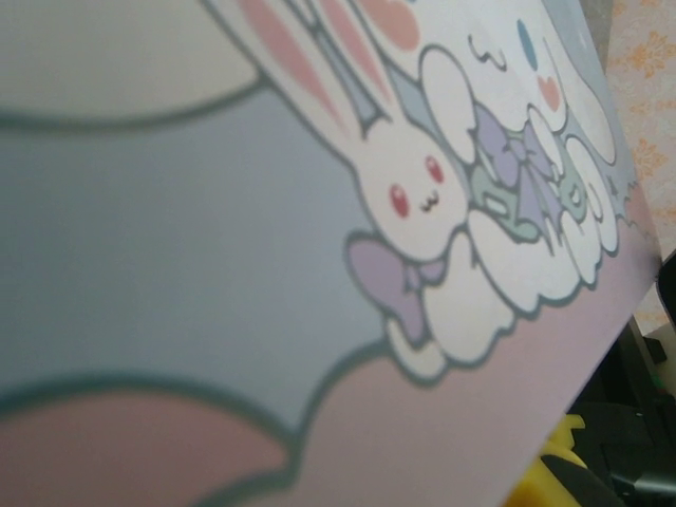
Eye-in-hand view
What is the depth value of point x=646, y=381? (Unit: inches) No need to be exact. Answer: 5 inches
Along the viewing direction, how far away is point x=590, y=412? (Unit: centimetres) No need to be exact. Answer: 10 centimetres
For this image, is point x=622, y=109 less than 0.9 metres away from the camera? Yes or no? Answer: Yes
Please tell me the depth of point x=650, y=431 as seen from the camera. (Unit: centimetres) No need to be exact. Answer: 11 centimetres
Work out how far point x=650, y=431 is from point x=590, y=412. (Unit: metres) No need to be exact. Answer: 0.02 metres
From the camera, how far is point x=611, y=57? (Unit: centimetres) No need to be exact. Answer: 59 centimetres
